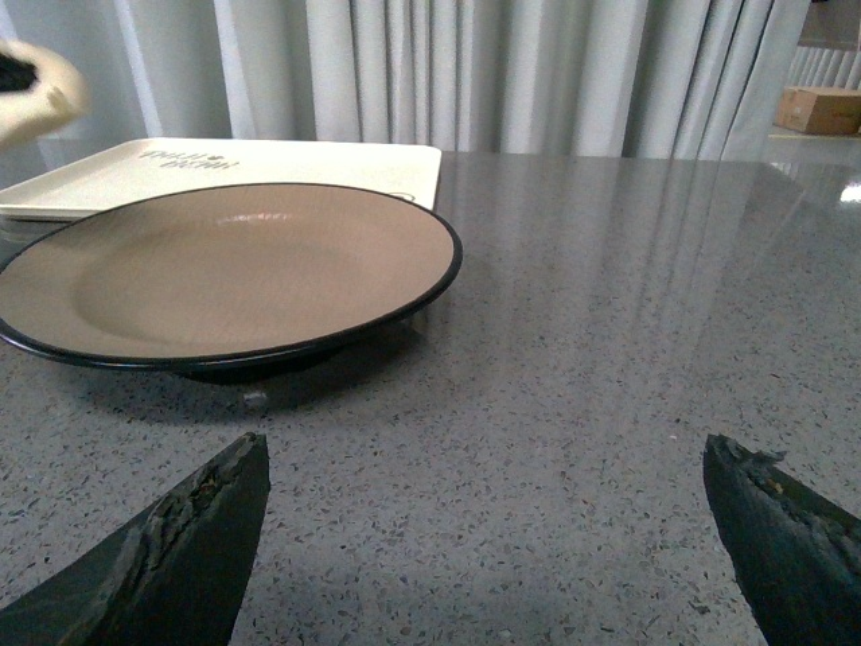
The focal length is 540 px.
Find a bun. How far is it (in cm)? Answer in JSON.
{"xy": [34, 88], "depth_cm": 27.8}
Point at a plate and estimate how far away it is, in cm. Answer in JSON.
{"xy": [230, 263], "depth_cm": 32.5}
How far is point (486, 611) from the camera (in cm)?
16.0
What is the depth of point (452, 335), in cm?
30.2
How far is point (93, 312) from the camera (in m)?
0.245
